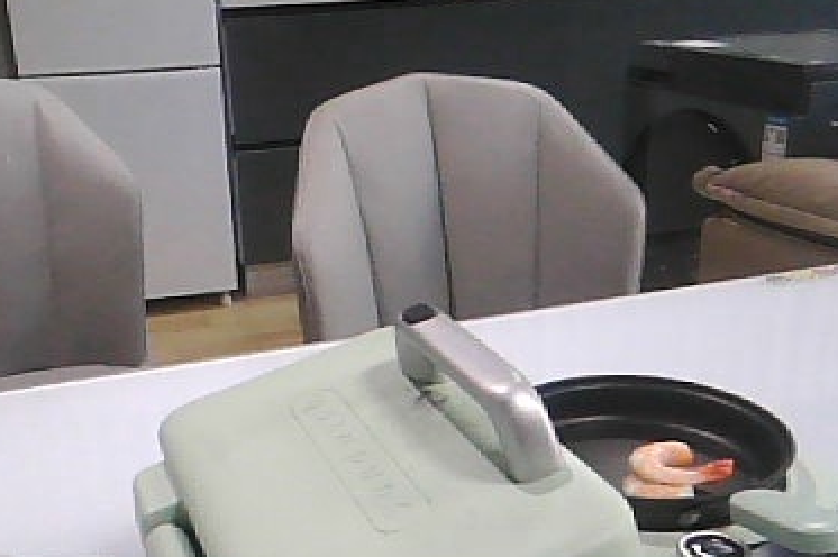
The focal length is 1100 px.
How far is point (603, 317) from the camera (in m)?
1.037
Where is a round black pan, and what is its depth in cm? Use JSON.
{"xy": [605, 416], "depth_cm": 68.7}
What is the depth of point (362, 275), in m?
1.440
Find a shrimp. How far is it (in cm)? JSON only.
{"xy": [666, 461], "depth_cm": 60.1}
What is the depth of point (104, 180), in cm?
169.1
